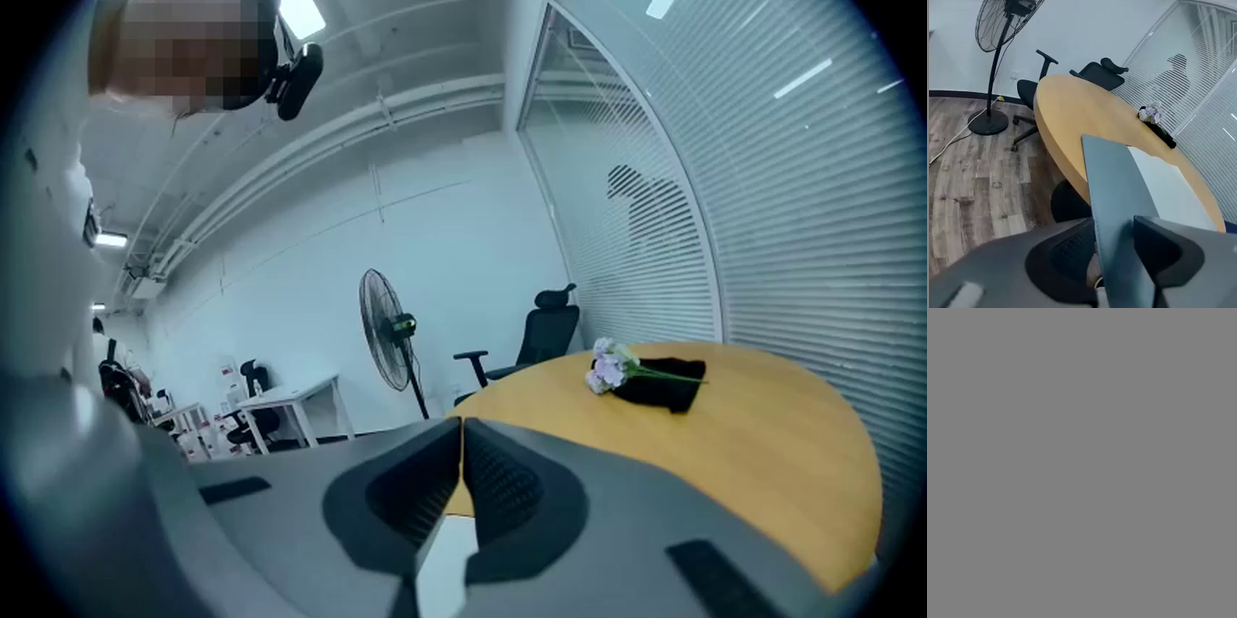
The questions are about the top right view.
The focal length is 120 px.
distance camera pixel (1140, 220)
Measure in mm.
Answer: 74 mm
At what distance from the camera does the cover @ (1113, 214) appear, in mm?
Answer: 101 mm
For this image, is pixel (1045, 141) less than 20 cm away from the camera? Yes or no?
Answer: yes
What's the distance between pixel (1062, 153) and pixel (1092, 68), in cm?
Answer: 143.1 cm
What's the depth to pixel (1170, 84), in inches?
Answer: 31.6 in
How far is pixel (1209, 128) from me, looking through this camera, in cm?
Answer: 54.3 cm
